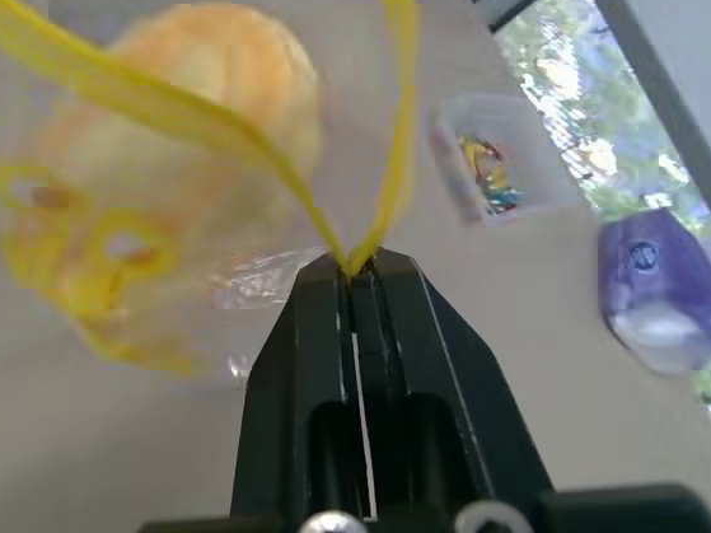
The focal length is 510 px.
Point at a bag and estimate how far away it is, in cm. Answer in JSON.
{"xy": [659, 288], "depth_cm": 40.1}
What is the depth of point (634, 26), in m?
0.575
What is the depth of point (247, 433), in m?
0.063
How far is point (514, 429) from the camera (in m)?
0.060
